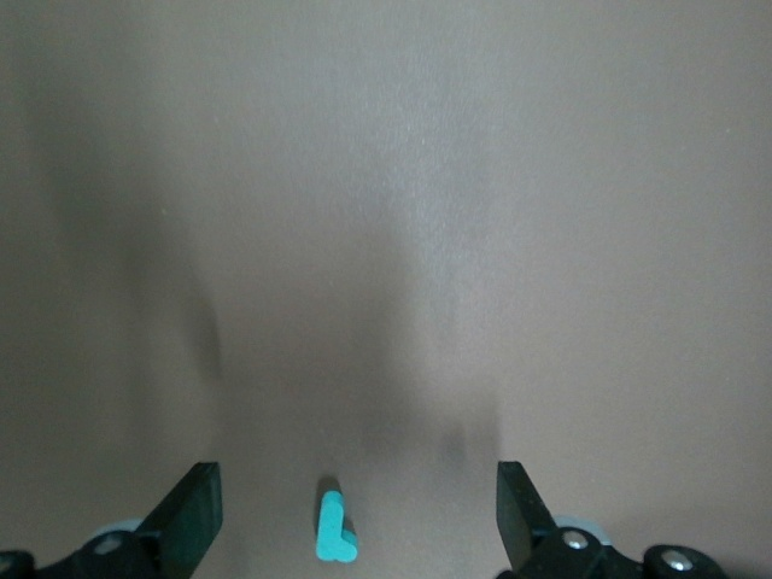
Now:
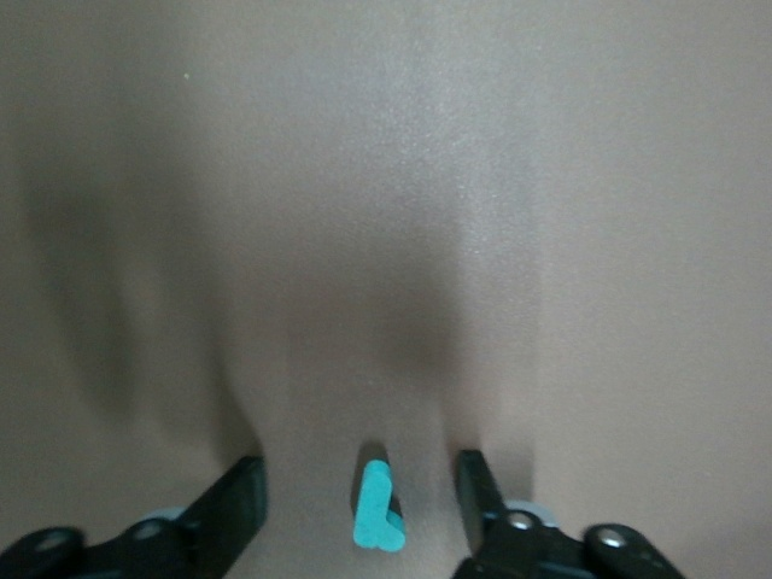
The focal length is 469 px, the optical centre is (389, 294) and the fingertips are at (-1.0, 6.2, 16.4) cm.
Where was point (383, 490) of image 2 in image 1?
[336, 515]
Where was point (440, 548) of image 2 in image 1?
[388, 556]
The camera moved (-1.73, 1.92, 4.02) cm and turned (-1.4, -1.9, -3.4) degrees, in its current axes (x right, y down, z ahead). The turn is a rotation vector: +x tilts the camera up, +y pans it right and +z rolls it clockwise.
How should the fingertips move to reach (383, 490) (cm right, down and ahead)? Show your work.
Same point in image 1: (336, 515)
Lens distortion: small
Corrected for the turn = (336, 515) rotated by (1.4, 1.9, 3.4) degrees = (340, 497)
Shift in x = 340 - 383 = -43 px
Pixels from centre = 340 - 389 = -49 px
Depth = (focal length * move right - pixels from centre * move ahead) / shift = (469 * (-1.73) - (-49) * 4.02) / (-43) = (-811.37 - (-196.98)) / (-43) = -614.39 / (-43) = 14.3 cm
Right of the camera = (x - centre x) * depth / focal length = (383 - 389) * 14.3 / 469 = -0.2 cm
Down from the camera = (y - centre y) * depth / focal length = (490 - 294) * 14.3 / 469 = 6.0 cm
Offset = (right, down, depth) - fingertips = (-0.2, 6.0, 14.3) - (-1.0, 6.2, 16.4) = (0.8, -0.2, -2.1) cm
Between the fingers? yes
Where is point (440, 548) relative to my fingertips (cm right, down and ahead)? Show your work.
Same point in image 1: (388, 556)
Lens distortion: small
Corrected for the turn = (388, 556) rotated by (1.4, 1.9, 3.4) degrees = (388, 541)
Shift in x = 388 - 440 = -52 px
Pixels from centre = 388 - 389 = -1 px
Depth = (focal length * move right - pixels from centre * move ahead) / shift = (469 * (-1.73) - (-1) * 4.02) / (-52) = (-811.37 - (-4.02)) / (-52) = -807.35 / (-52) = 15.5 cm
Right of the camera = (x - centre x) * depth / focal length = (440 - 389) * 15.5 / 469 = 1.7 cm
Down from the camera = (y - centre y) * depth / focal length = (548 - 294) * 15.5 / 469 = 8.4 cm
Offset = (right, down, depth) - fingertips = (1.7, 8.4, 15.5) - (-1.0, 6.2, 16.4) = (2.7, 2.2, -0.9) cm
Between the fingers? no
